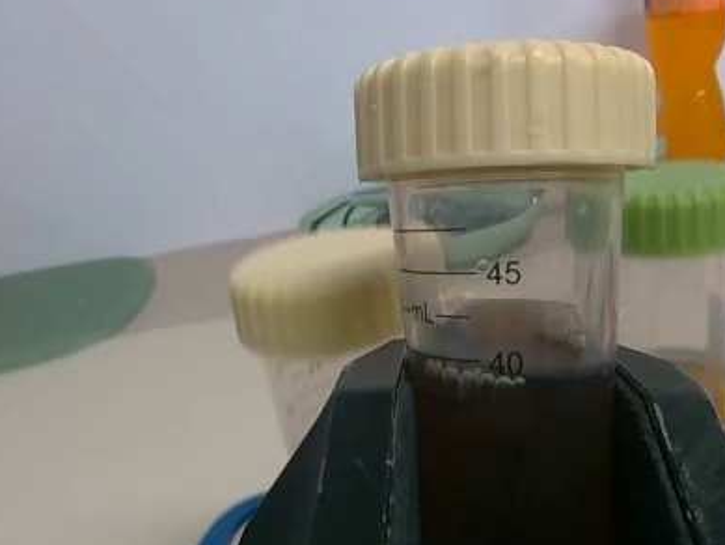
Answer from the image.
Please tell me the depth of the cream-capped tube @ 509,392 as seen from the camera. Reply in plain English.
It's 76 mm away.
